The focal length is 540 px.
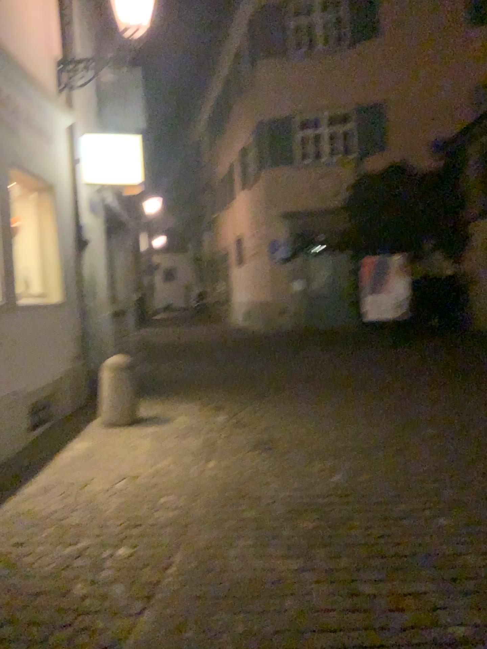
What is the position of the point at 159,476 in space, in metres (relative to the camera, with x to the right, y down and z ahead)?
(-0.63, 1.21, 4.10)

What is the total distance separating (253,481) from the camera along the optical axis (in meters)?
3.96

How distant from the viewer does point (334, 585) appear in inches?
102

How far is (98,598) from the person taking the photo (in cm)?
250

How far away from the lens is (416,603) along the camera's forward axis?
2.44m

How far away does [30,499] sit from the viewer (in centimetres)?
369

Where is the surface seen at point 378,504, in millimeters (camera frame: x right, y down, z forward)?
(884, 1221, 3525)

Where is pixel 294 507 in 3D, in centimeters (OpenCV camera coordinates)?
(33, 122, 349)

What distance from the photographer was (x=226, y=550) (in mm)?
2936

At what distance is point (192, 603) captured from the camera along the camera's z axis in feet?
8.05

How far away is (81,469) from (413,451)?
9.10 ft

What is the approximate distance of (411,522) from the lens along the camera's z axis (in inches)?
129

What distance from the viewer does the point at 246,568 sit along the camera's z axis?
2754mm

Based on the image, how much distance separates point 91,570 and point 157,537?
45 cm
